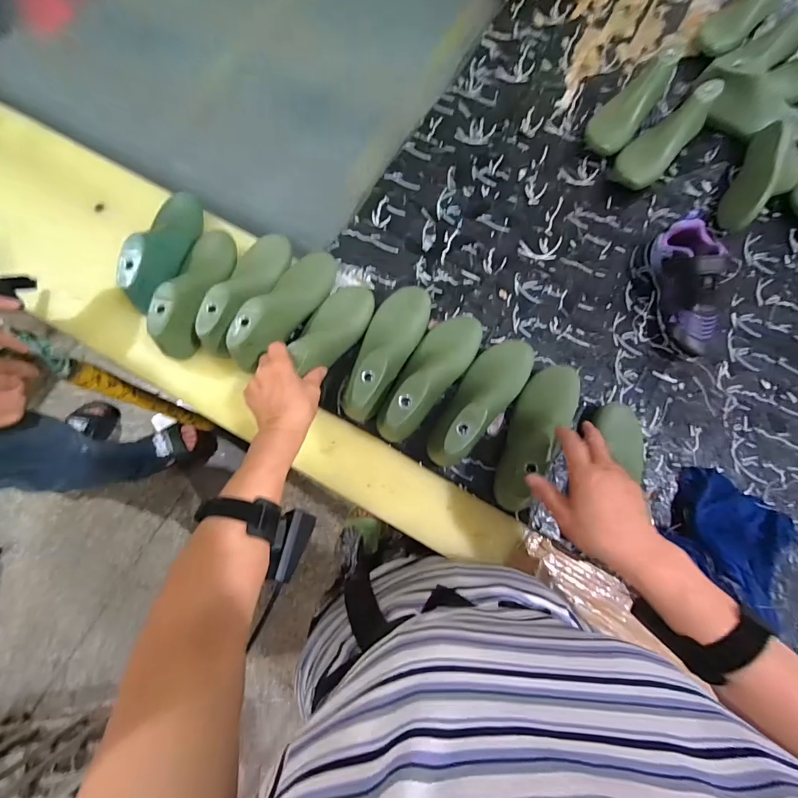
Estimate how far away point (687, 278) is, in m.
0.522
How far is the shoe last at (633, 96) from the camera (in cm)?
64.9
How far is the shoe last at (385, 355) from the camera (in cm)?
52.6
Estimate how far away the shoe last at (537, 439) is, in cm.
49.4
